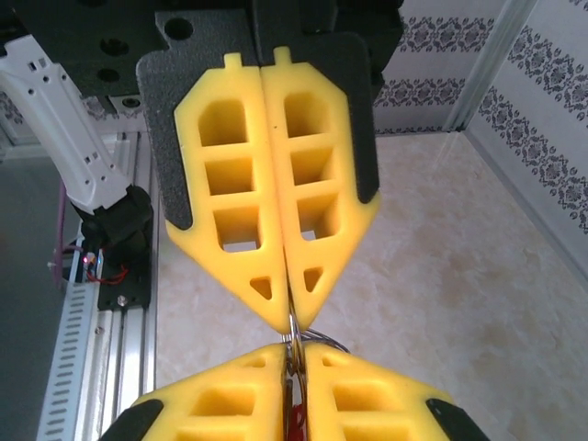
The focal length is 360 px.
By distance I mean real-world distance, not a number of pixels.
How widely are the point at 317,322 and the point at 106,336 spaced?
0.975ft

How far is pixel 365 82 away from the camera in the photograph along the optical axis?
3.42 inches

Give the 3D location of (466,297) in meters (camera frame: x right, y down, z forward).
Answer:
(0.280, 0.119, 0.586)

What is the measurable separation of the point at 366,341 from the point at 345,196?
0.479 metres

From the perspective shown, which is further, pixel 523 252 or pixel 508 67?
pixel 508 67

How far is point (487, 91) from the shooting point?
2.753 ft

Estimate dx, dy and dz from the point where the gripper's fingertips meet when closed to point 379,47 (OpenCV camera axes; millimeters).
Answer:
(28, -94, 25)

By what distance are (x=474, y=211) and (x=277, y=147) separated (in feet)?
2.369

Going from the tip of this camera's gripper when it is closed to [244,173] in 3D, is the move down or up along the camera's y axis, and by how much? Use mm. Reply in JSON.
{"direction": "up", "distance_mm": 48}

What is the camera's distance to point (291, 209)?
0.284 ft

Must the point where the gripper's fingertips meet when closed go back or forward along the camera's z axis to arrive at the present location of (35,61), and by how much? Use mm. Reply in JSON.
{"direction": "forward", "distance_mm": 243}

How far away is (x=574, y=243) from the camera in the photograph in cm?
67.2

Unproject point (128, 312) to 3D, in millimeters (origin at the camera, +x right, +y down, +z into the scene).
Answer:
(-240, 128, 519)

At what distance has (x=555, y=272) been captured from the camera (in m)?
0.634

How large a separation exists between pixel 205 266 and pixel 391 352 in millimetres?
494

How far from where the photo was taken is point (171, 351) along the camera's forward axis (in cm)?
49.0

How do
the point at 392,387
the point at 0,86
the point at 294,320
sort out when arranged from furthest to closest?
the point at 0,86, the point at 294,320, the point at 392,387

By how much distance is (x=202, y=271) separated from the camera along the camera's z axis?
0.572m

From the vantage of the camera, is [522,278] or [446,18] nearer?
[522,278]

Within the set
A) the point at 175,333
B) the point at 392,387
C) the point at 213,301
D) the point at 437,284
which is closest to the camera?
the point at 392,387

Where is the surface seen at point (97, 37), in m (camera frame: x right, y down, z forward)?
(-0.049, -0.047, 0.089)

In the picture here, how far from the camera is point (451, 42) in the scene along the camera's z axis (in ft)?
2.501

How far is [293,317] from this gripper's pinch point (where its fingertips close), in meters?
0.013

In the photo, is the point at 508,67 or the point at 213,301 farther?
the point at 508,67

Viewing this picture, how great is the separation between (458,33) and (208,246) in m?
0.860

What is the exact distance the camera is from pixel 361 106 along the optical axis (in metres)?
0.087

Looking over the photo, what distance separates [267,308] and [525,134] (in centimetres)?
85.6
